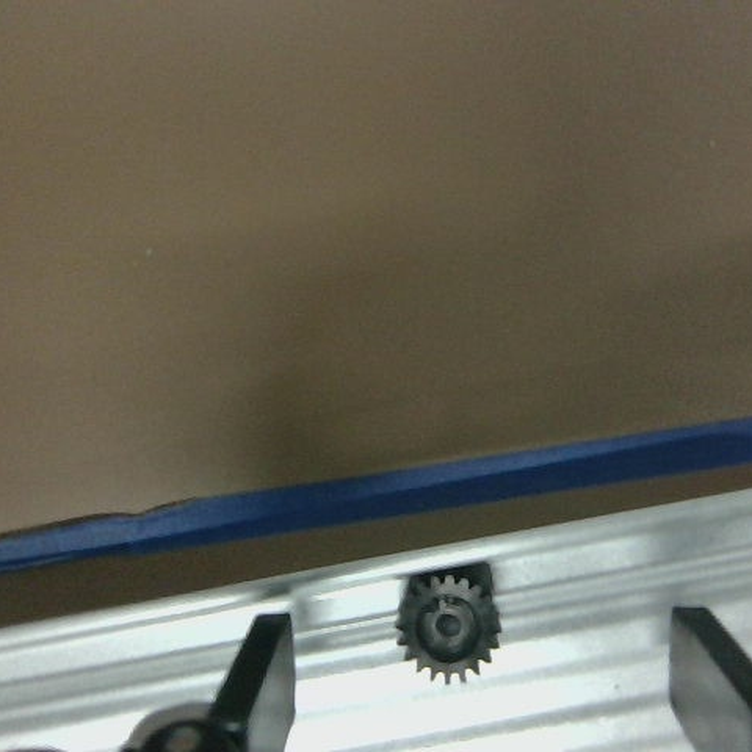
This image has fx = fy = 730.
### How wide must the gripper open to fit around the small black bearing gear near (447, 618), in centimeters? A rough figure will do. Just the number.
2

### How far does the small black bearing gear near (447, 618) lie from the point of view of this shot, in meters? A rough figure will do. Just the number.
0.15

